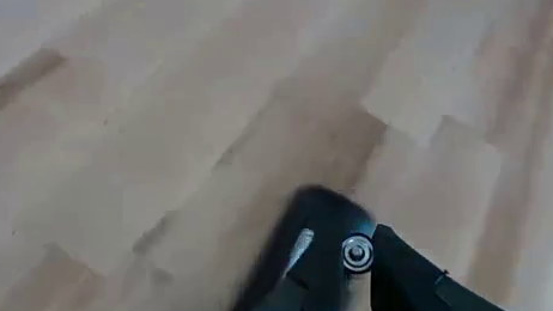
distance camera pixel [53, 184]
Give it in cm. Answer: 15.7 centimeters.
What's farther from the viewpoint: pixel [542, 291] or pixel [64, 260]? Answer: Looks like pixel [542, 291].
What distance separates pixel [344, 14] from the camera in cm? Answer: 23.7 centimeters from the camera.
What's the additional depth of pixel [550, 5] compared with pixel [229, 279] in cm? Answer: Approximately 13.4 centimeters.
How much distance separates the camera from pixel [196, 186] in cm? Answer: Estimated at 16.9 centimeters.
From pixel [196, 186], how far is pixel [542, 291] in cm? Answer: I'd say 17.9 centimeters.
